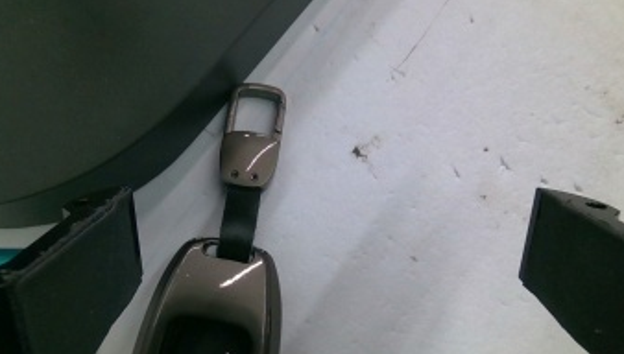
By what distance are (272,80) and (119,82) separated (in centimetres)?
5.9

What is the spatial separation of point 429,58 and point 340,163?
6.3cm

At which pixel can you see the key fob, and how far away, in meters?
(207, 327), 0.113 meters

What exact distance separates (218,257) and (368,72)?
0.316 ft

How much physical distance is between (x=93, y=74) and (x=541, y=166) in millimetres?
179

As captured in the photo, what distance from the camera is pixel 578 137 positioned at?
6.71 inches

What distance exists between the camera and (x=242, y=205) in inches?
5.17

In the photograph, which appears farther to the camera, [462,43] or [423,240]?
[462,43]

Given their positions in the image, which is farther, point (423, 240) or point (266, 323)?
point (423, 240)

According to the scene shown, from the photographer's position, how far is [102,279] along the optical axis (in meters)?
0.076

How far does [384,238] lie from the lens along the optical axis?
0.477 feet

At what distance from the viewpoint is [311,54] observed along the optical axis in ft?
0.543

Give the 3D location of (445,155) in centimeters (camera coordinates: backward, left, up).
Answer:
(-15.9, -5.2, 0.8)

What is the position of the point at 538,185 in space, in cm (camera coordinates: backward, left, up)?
(-16.1, -8.8, -0.3)

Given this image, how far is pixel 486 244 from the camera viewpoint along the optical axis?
0.492 ft

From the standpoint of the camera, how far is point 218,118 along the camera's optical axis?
152 mm

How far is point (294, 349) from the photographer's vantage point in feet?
0.425

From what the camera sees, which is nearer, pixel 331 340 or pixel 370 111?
pixel 331 340
